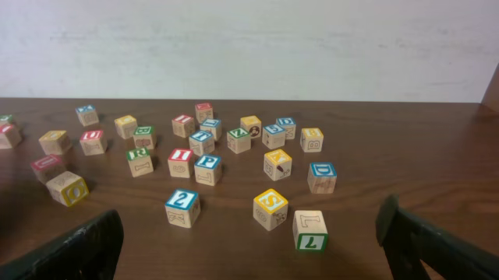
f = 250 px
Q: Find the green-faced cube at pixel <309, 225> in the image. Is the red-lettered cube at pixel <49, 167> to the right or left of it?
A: left
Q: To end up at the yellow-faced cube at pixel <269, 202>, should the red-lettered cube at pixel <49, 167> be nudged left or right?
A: right
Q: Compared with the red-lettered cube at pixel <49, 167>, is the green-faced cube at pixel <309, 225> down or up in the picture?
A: down
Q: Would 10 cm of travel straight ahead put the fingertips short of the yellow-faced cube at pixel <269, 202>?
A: yes
